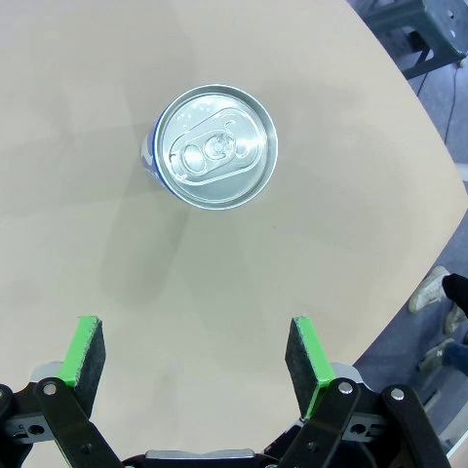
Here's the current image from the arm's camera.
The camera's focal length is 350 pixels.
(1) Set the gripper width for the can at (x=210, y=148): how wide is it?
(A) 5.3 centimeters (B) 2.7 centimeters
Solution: A
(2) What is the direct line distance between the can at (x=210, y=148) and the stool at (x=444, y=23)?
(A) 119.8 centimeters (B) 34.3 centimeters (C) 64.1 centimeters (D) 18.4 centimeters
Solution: A
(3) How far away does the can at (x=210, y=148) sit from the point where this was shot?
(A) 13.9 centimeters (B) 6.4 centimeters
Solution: A
